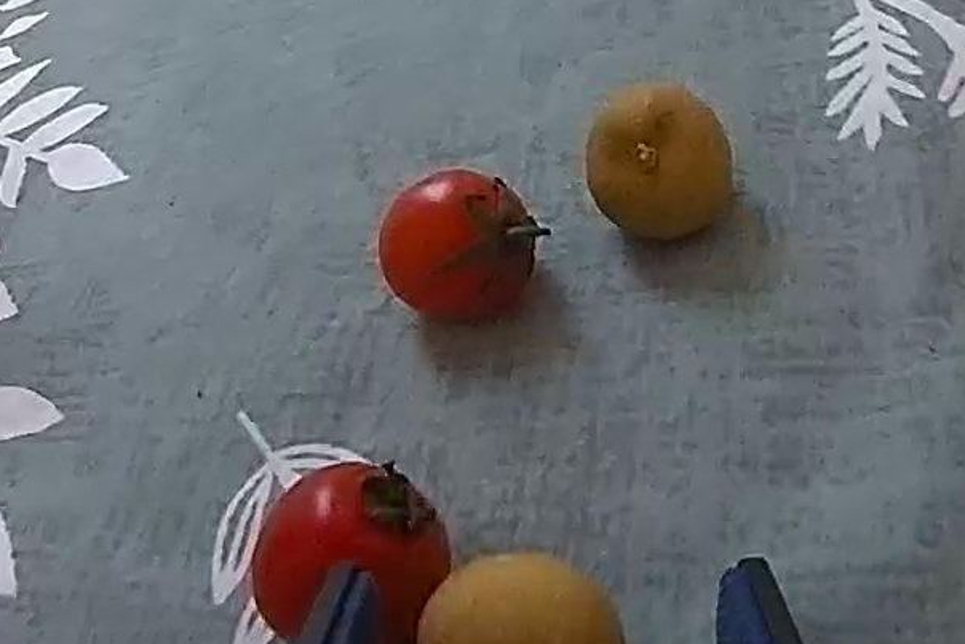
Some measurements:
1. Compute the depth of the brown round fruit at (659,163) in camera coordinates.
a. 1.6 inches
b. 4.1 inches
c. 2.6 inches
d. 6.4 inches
d
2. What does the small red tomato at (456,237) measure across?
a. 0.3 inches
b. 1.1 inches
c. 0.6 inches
b
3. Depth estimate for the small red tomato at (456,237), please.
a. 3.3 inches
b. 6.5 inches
b
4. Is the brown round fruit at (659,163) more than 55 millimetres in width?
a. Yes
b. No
b
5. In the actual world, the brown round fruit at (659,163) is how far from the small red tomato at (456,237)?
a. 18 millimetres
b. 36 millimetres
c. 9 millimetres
b
